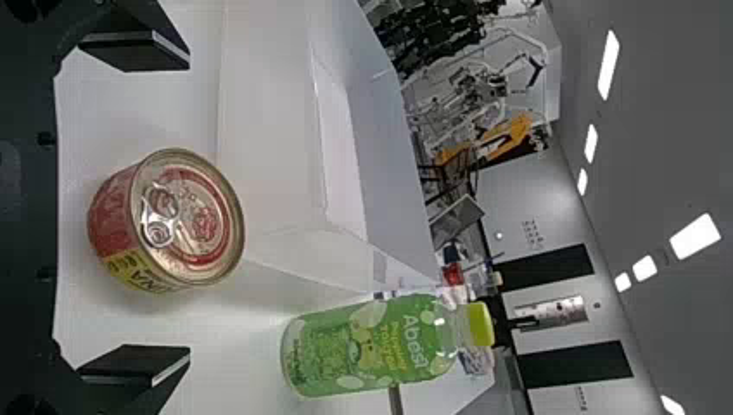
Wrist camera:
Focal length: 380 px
What's the distance to the green bottle at 376,344 from the camera position? Approx. 25.9 centimeters
With the gripper opened to 4 centimeters, will the round can at 166,220 fit between the fingers? Nope
What gripper opening do I need for the green bottle at 376,344? Approx. 5.8 centimeters
Need the green bottle at 376,344's length. Approx. 15.4 centimeters
